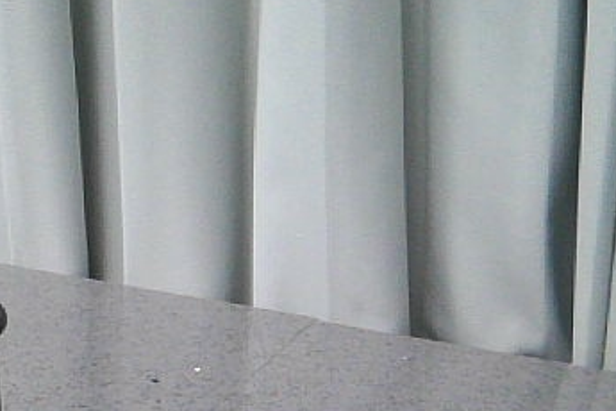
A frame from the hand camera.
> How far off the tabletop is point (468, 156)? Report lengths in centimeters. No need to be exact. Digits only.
13
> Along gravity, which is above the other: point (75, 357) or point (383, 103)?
point (383, 103)
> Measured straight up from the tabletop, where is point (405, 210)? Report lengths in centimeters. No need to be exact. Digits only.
9
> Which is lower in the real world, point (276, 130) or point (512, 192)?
point (512, 192)
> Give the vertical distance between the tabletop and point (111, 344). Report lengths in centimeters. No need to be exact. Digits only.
0
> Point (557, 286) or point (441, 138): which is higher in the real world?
point (441, 138)
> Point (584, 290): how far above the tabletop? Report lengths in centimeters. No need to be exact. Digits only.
5
